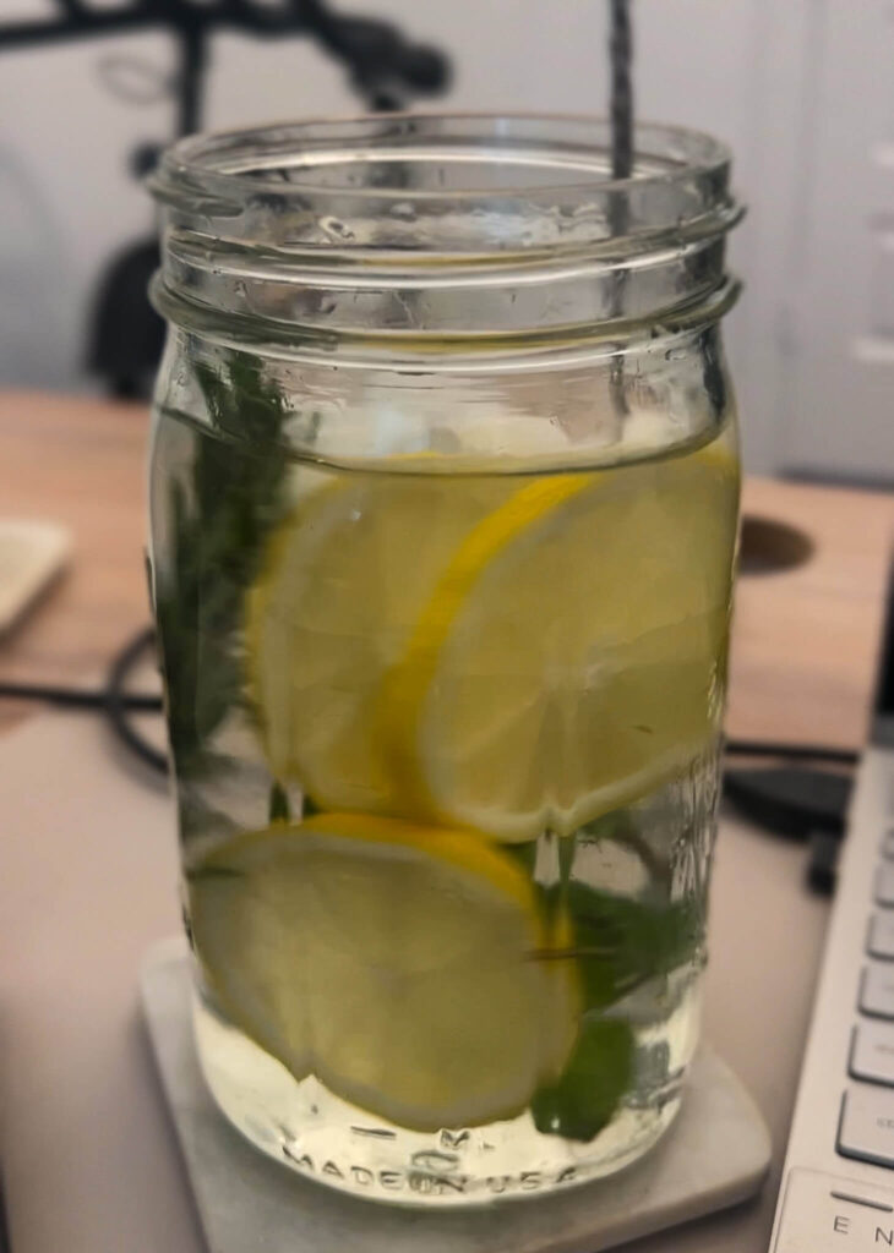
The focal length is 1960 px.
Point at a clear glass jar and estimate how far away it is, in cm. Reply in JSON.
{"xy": [443, 635], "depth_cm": 28.8}
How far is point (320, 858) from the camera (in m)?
0.299
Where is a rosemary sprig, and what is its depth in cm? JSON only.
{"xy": [216, 552], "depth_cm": 30.3}
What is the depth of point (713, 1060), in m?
0.348
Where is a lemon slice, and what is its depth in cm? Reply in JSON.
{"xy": [570, 647], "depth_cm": 29.2}
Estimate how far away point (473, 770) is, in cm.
29.4
